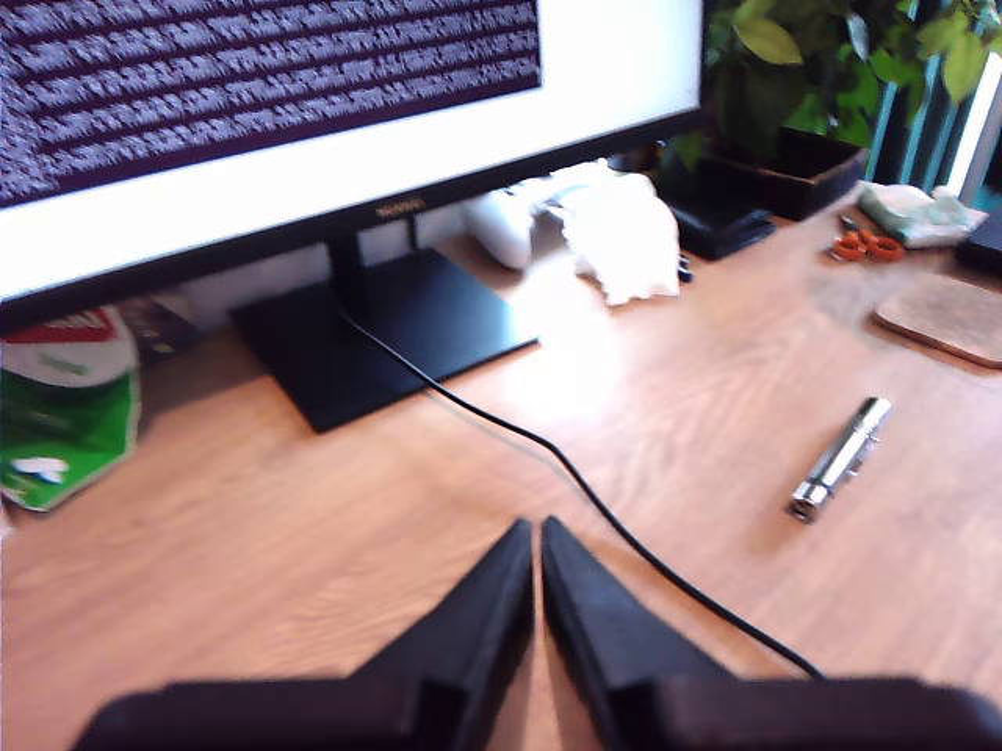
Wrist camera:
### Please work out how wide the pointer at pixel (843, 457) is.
Around 0.9 in, I'd say.

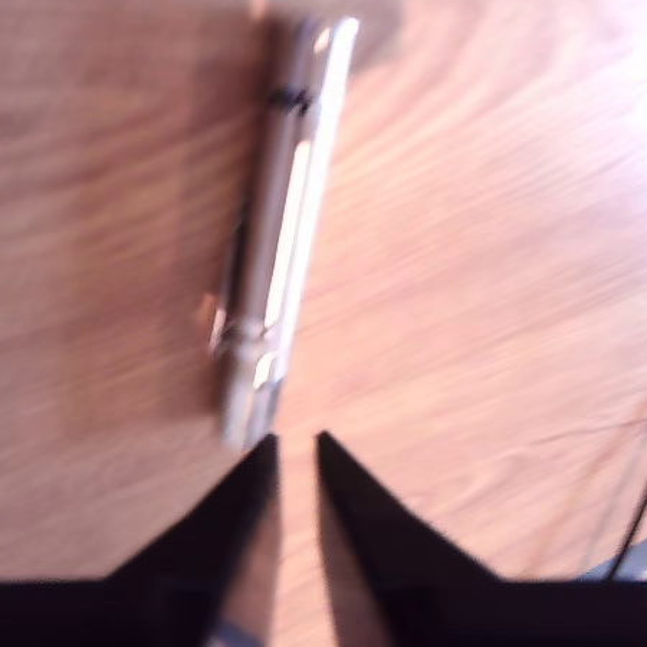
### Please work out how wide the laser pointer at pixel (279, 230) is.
Around 0.8 in, I'd say.

